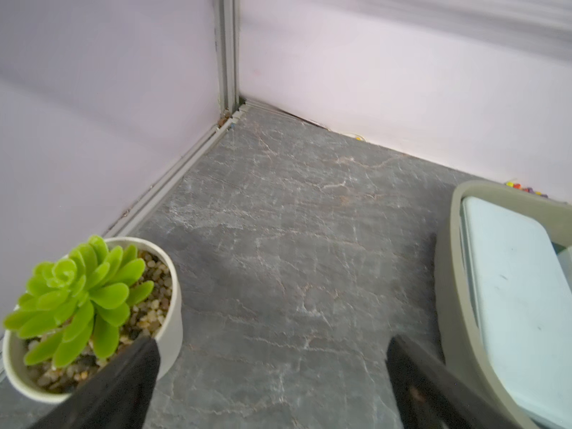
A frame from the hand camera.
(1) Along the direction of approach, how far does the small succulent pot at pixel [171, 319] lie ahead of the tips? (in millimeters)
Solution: 43 mm in the pointing direction.
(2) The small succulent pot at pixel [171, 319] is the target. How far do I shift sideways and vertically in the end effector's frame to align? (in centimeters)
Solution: Move 6.0 cm left and 3.5 cm down.
